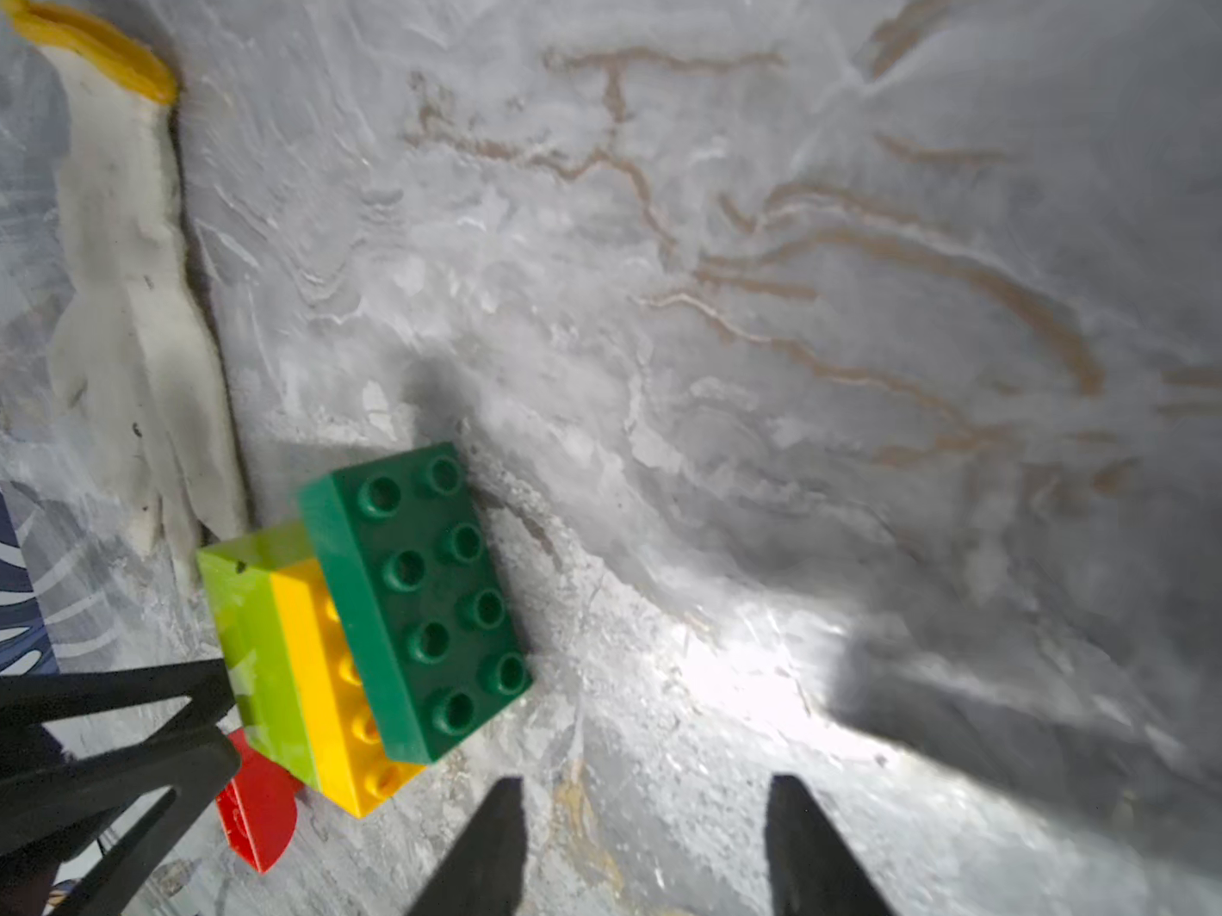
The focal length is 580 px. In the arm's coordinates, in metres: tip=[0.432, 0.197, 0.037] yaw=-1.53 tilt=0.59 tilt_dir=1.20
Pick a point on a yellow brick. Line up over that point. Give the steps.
Yellow brick: pixel (357, 770)
Where the gripper would land: (729, 714)
Error right in the image ≈ -0.085 m
Error up in the image ≈ -0.028 m
Image right, in the arm's axes = (cos(yaw), sin(yaw)) = (cos(-1.53), sin(-1.53)) = (0.041, -0.999)
Image up, in the arm's axes = (-sin(yaw), cos(yaw)) = (0.999, 0.041)
Move = error right × image right + error up × image up = -0.085 × (0.041, -0.999) + (-0.028) × (0.999, 0.041) = (-0.031, 0.084) m
Target = tip + move = (0.432, 0.197) + (-0.031, 0.084) = (0.401, 0.281) m
Distance to move = √((-0.031)² + 0.084²) = 0.090 m
Lined up to begin with (within 0.02 m)? 0.090 ≥ 0.02, so no
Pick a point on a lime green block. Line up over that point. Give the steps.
Lime green block: pixel (237, 563)
Where the gripper would land: (729, 714)
Error right in the image ≈ -0.131 m
Error up in the image ≈ 0.014 m
Image right, in the arm's axes = (cos(yaw), sin(yaw)) = (cos(-1.53), sin(-1.53)) = (0.041, -0.999)
Image up, in the arm's axes = (-sin(yaw), cos(yaw)) = (0.999, 0.041)
Move = error right × image right + error up × image up = -0.131 × (0.041, -0.999) + 0.014 × (0.999, 0.041) = (0.009, 0.131) m
Target = tip + move = (0.432, 0.197) + (0.009, 0.131) = (0.441, 0.328) m
Distance to move = √(0.009² + 0.131²) = 0.131 m
Lined up to begin with (within 0.02 m)? 0.131 ≥ 0.02, so no
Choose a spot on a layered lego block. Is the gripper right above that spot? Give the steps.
Layered lego block: pixel (392, 520)
Where the gripper would land: (729, 714)
Error right in the image ≈ -0.070 m
Error up in the image ≈ 0.034 m
Image right, in the arm's axes = (cos(yaw), sin(yaw)) = (cos(-1.53), sin(-1.53)) = (0.041, -0.999)
Image up, in the arm's axes = (-sin(yaw), cos(yaw)) = (0.999, 0.041)
Move = error right × image right + error up × image up = -0.070 × (0.041, -0.999) + 0.034 × (0.999, 0.041) = (0.031, 0.071) m
Target = tip + move = (0.432, 0.197) + (0.031, 0.071) = (0.463, 0.268) m
Distance to move = √(0.031² + 0.071²) = 0.077 m
Lined up (within 0.02 m)? 0.077 ≥ 0.02, so no
